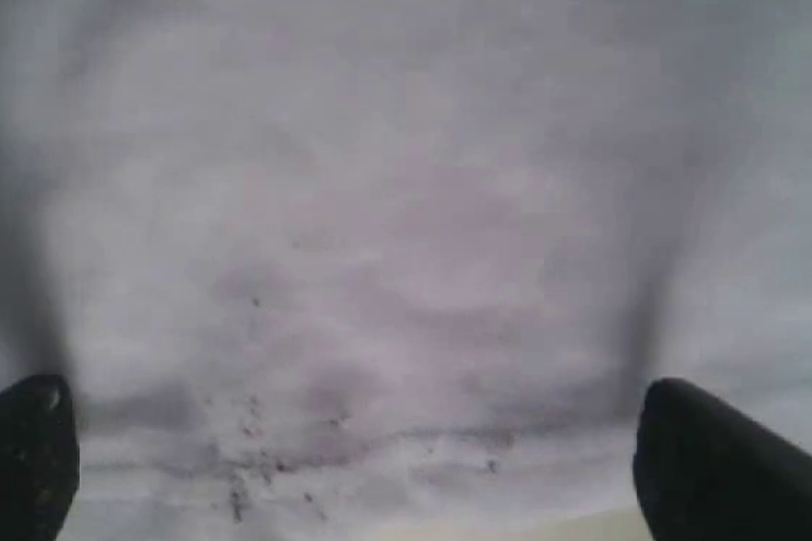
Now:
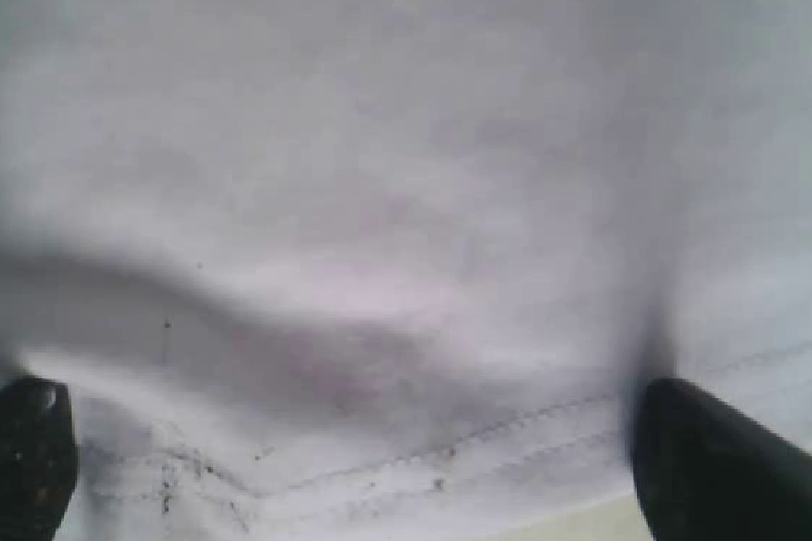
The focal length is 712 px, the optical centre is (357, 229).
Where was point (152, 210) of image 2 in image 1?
[252, 184]
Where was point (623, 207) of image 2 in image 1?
[695, 224]
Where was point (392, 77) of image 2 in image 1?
[504, 80]
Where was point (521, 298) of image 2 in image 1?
[587, 299]
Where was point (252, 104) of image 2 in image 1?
[364, 92]
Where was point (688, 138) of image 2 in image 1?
[767, 166]
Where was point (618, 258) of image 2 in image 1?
[682, 270]
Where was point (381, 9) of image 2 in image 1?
[504, 13]
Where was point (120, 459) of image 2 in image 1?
[190, 414]
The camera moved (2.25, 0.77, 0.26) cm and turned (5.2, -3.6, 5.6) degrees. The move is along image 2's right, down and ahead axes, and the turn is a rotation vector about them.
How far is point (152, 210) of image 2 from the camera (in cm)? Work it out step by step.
Same point in image 1: (252, 184)
Lens distortion: small
Corrected for the turn = (252, 184) rotated by (-5.2, 3.6, -5.6) degrees = (297, 257)
Disparity in x = 297 - 152 = 145 px
Pixels from centre = 297 - 357 = -60 px
Depth = (focal length * move right - pixels from centre * move ahead) / disparity = (712 * 2.25 - (-60) * 0.26) / 145 = (1602 - (-15.6)) / 145 = 1617.6 / 145 = 11.2 cm
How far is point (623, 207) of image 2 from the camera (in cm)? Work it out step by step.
Same point in image 1: (695, 224)
Lens distortion: small
Corrected for the turn = (695, 224) rotated by (-5.2, 3.6, -5.6) degrees = (753, 253)
Disparity in x = 753 - 623 = 130 px
Pixels from centre = 753 - 357 = 396 px
Depth = (focal length * move right - pixels from centre * move ahead) / disparity = (712 * 2.25 - 396 * 0.26) / 130 = (1602 - 102.96) / 130 = 1499.04 / 130 = 11.5 cm
